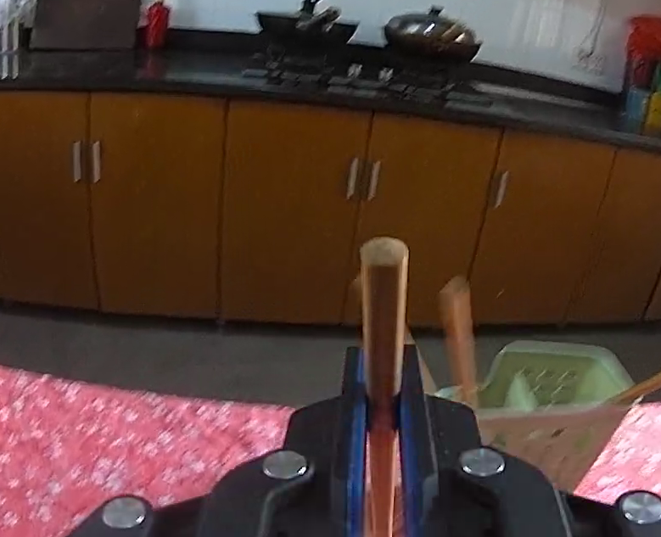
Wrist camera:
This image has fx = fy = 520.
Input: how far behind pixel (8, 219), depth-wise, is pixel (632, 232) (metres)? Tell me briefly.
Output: Looks like 0.23m.
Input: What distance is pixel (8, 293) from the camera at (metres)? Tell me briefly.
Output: 1.47m or so.
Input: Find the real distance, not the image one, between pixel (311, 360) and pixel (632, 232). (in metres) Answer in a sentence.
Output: They're about 1.16m apart.
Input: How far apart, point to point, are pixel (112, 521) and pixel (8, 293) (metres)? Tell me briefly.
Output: Roughly 1.73m in a straight line.
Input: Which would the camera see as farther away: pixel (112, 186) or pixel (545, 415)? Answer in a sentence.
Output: Pixel (112, 186) is further.
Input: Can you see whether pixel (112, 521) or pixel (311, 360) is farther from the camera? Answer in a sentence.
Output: It would be pixel (311, 360).
